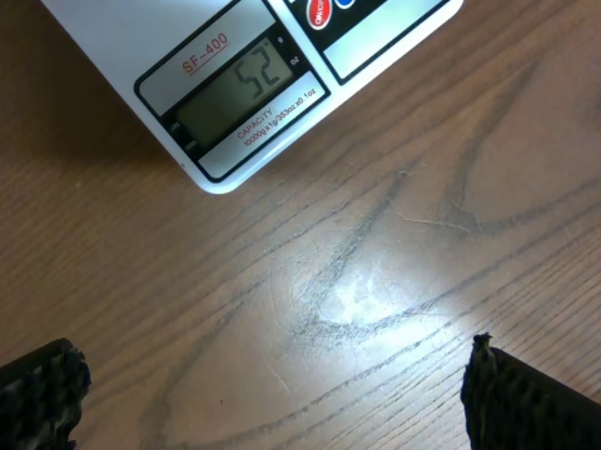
Q1. Can you estimate how far the scale at (231, 70) is from the display at (256, 75)?
A1. Roughly 1.1cm.

Q2. Guess how far the display at (256, 75) is from the lens.
A2. Roughly 17.9cm.

Q3. I'd like the real length of the display at (256, 75), please.
A3. Roughly 5.2cm.

Q4. Quick one: is the display at (256, 75) under 3.4cm wide? True or false?
A4. True.

